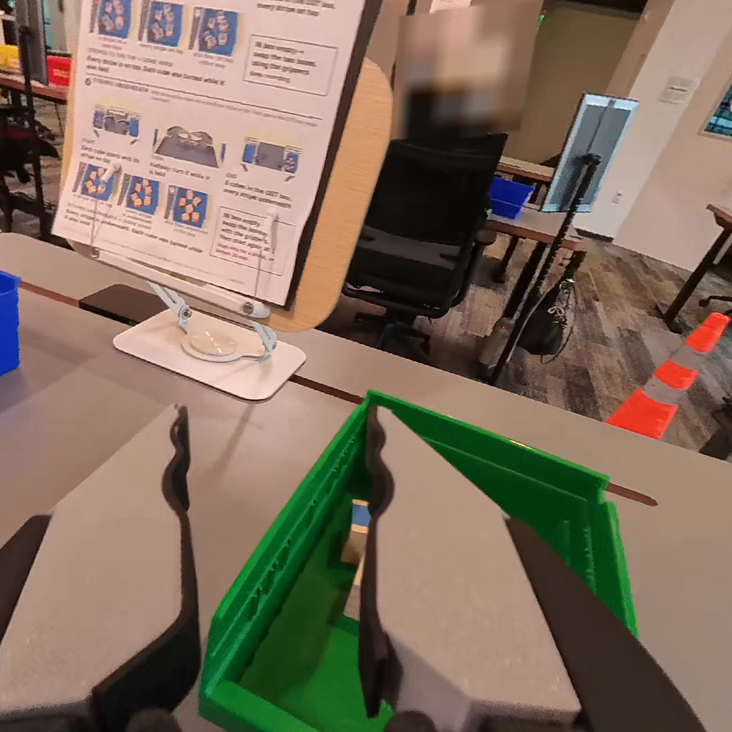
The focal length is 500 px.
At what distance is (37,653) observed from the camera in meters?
0.06

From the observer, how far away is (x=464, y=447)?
0.46 meters

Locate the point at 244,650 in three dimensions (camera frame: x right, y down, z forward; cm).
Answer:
(-7.5, 17.7, 27.5)

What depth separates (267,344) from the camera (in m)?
0.65

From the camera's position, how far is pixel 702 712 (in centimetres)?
37.7

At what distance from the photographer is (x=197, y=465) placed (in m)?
0.46

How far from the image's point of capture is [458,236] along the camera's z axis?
2.08m

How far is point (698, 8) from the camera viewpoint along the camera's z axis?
582.0 centimetres

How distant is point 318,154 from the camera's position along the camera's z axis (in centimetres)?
48.8

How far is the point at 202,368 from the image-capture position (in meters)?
0.61

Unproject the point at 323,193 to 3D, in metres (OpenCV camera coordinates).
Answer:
(-0.045, -0.152, 0.492)

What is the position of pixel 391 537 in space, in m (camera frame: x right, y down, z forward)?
(0.004, 0.030, 0.086)
